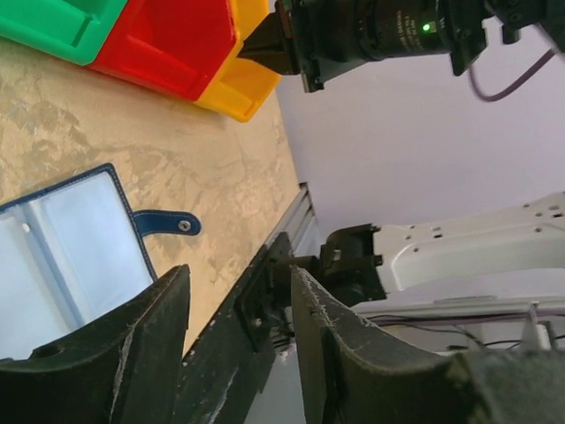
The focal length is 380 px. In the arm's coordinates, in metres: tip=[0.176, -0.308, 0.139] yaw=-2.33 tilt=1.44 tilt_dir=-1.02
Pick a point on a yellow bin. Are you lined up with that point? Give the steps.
Yellow bin: at (257, 82)
Where the gripper would land if lowered vertically: (34, 301)
Error right in the picture ≈ 0.171 m
Error up in the picture ≈ 0.279 m
Picture right, in the arm's axes = (cos(yaw), sin(yaw)) = (cos(-2.33), sin(-2.33)) = (-0.688, -0.725)
Picture up, in the arm's axes = (-sin(yaw), cos(yaw)) = (0.725, -0.688)
Move = error right × picture right + error up × picture up = 0.171 × (-0.688, -0.725) + 0.279 × (0.725, -0.688) = (0.085, -0.316) m
Goal = tip + move = (0.176, -0.308) + (0.085, -0.316) = (0.261, -0.624) m
Distance to move = √(0.085² + (-0.316)²) = 0.327 m
Lined up (within 0.02 m)? 0.327 ≥ 0.02, so no
